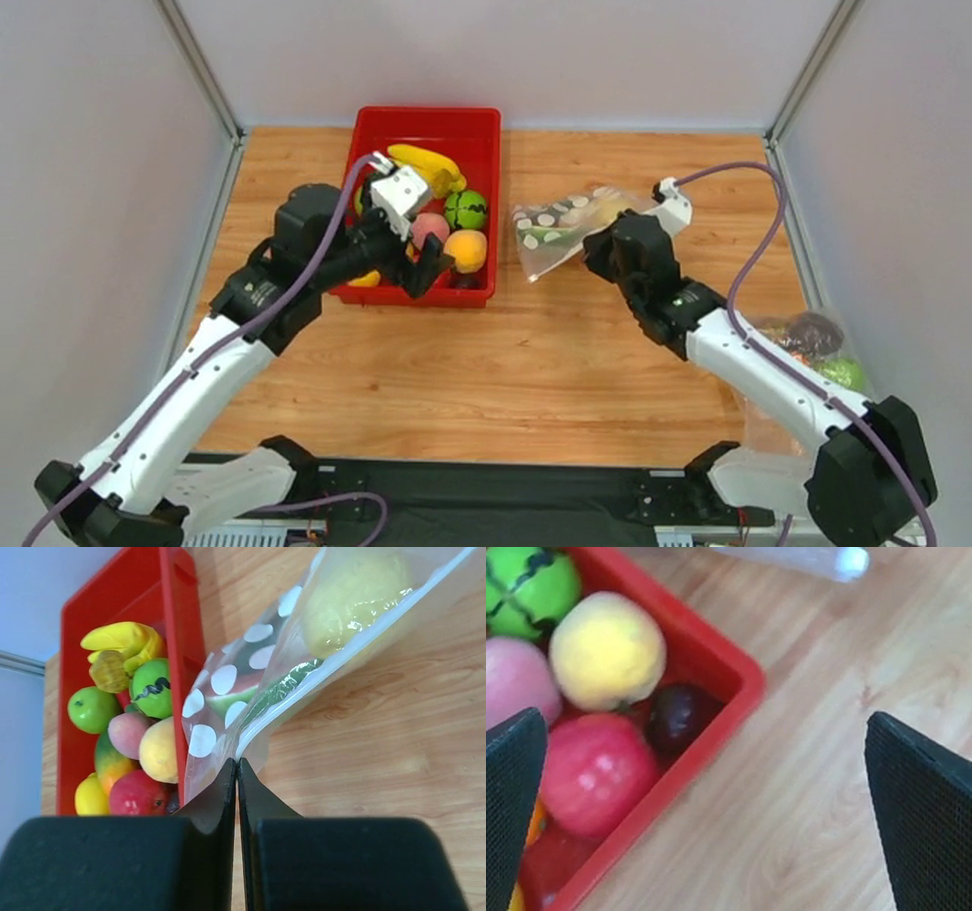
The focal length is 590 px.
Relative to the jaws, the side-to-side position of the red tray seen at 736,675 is 1.8 cm to the right.
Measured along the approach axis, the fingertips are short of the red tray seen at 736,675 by 15.4 cm.
